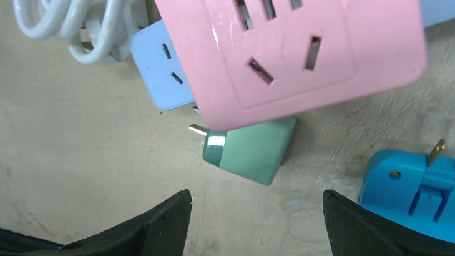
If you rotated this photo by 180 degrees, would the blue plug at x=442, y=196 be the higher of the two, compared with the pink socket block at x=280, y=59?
yes

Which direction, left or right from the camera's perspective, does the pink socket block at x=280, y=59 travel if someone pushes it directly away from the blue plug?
left

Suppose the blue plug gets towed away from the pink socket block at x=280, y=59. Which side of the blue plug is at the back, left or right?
left

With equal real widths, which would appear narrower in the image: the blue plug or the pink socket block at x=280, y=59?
the blue plug

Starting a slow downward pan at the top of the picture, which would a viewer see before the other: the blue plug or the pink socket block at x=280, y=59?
the pink socket block

